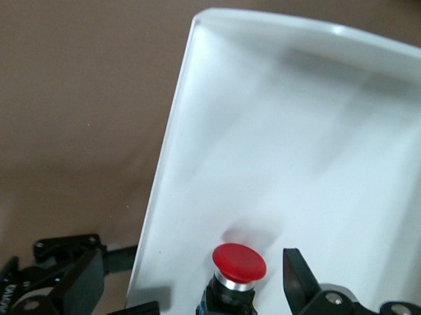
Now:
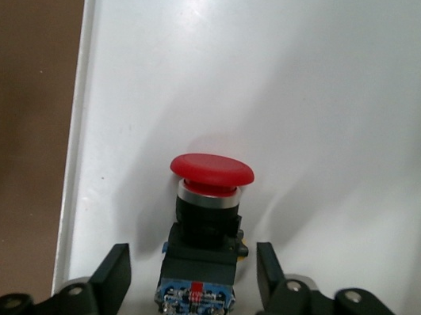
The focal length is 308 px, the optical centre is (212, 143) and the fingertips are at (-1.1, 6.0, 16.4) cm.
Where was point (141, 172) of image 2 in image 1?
[187, 249]
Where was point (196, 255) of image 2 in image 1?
out of view
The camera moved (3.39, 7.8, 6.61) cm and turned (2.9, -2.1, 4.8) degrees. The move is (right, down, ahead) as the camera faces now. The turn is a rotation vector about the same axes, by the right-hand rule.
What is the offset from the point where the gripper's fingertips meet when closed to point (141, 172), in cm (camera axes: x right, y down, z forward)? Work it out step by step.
Match in image 1: (187, 249)
Lens distortion: small
With the camera's turn undone = (187, 249) rotated by (-2.9, 2.1, -4.8) degrees = (208, 268)
Disparity in y = 268 - 172 = 96 px
Pixels from centre = 268 - 143 = 125 px
Depth = (focal length * move down - pixels from centre * move ahead) / disparity = (308 * 7.8 - 125 * 6.61) / 96 = (2402.4 - 826.25) / 96 = 1576.15 / 96 = 16.4 cm
Right of the camera = (x - centre x) * depth / focal length = (141 - 212) * 16.4 / 308 = -3.8 cm
Down from the camera = (y - centre y) * depth / focal length = (172 - 143) * 16.4 / 308 = 1.5 cm
Offset = (right, down, depth) - fingertips = (-3.8, 1.5, 16.4) - (-1.1, 6.0, 16.4) = (-2.7, -4.5, 0.0) cm
Would the fingertips close on that exact spot? no
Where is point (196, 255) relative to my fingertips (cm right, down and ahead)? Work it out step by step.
Match in image 1: out of view, so can't triangulate
Estimated depth ~ 13.4 cm
Right of the camera = (x - centre x) * depth / focal length = (196 - 212) * 13.4 / 308 = -0.7 cm
Down from the camera = (y - centre y) * depth / focal length = (255 - 143) * 13.4 / 308 = 4.9 cm
Offset = (right, down, depth) - fingertips = (-0.7, 4.9, 13.4) - (-1.1, 6.0, 16.4) = (0.4, -1.1, -3.0) cm
Would the fingertips close on that exact spot? maybe
